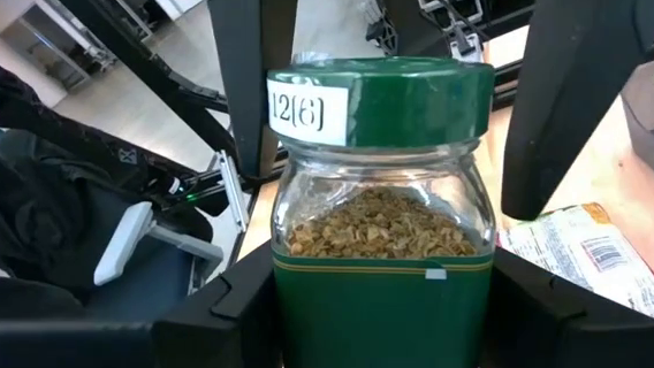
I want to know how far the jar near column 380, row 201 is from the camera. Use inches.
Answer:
2.6
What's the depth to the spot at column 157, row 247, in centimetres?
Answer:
125.3
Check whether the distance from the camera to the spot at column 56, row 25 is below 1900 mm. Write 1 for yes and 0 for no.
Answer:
0
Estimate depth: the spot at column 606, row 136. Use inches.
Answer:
16.3
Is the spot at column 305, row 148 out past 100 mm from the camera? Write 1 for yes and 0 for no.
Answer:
0
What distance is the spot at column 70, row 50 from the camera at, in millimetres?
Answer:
4801
